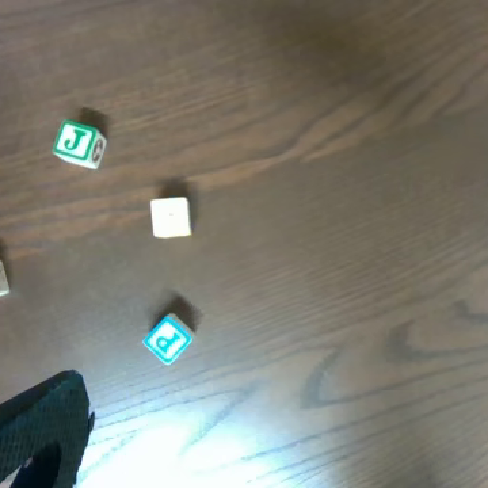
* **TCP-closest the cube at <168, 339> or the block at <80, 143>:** The cube.
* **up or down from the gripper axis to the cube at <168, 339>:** Down.
